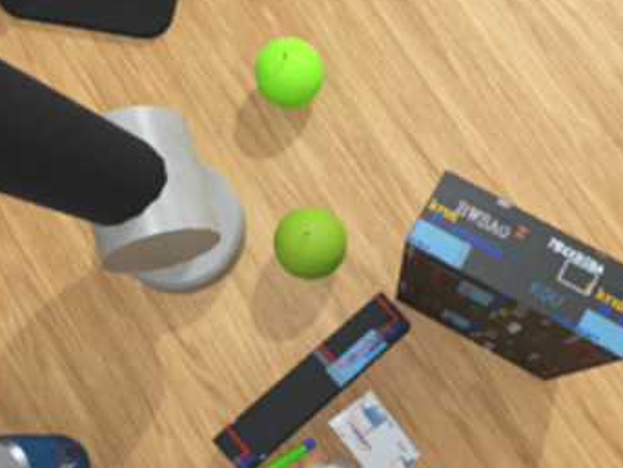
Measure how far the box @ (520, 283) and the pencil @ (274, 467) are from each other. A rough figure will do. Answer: Around 0.29 m.
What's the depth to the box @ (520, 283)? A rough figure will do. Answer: I'd estimate 0.44 m.
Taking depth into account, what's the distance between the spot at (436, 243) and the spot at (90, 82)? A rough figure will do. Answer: Straight line: 0.43 m.
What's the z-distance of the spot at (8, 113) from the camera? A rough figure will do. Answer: It's 0.40 m away.
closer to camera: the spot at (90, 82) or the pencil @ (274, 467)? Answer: Closer: the pencil @ (274, 467)
